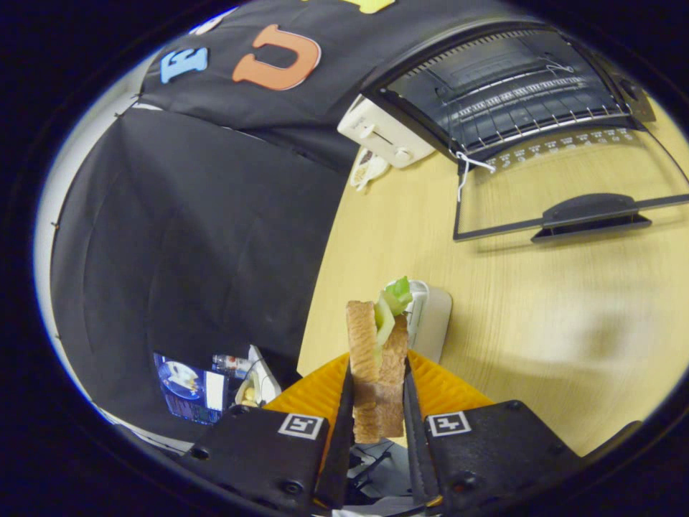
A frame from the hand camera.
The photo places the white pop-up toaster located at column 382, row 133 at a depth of 306 mm.
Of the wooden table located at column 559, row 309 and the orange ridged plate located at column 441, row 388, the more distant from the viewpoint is the wooden table.
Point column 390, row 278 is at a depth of 326 mm.
